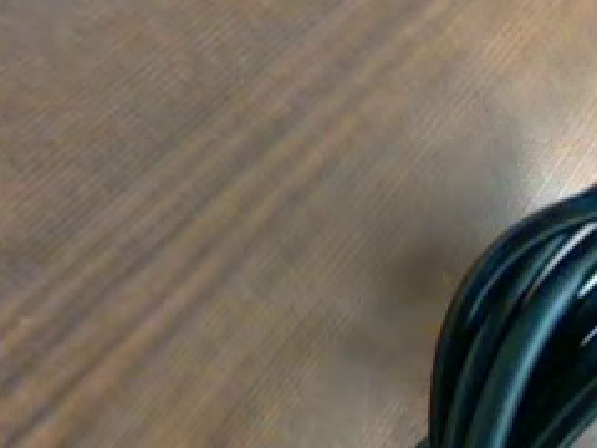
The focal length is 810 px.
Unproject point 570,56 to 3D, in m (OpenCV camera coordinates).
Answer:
(0.112, -0.070, 0.323)

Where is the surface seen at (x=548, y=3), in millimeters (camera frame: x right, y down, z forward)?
(104, -93, 330)

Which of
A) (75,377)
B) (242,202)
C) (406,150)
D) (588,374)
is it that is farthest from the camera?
(406,150)

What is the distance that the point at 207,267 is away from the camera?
251 millimetres

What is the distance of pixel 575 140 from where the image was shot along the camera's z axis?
0.307 m

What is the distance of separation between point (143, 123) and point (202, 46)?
35 millimetres

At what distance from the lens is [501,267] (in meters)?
0.099

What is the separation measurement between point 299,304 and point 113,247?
55mm

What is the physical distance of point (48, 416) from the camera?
22.5 centimetres

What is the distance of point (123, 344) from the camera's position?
0.236 m

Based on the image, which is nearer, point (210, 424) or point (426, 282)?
point (210, 424)

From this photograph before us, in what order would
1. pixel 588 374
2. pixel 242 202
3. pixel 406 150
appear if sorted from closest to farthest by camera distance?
pixel 588 374 < pixel 242 202 < pixel 406 150

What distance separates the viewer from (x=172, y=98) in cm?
27.0

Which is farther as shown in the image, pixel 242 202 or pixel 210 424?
pixel 242 202

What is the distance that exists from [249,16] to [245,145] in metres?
0.050

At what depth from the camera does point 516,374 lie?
87mm

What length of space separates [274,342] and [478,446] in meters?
0.164

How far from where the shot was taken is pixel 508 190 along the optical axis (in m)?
0.289

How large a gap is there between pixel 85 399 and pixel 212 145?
0.086 meters

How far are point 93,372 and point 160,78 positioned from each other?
0.094m

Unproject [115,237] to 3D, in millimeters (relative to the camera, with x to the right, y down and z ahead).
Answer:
(-50, 4, 248)

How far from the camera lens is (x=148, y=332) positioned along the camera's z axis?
0.239 meters

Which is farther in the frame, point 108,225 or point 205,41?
point 205,41
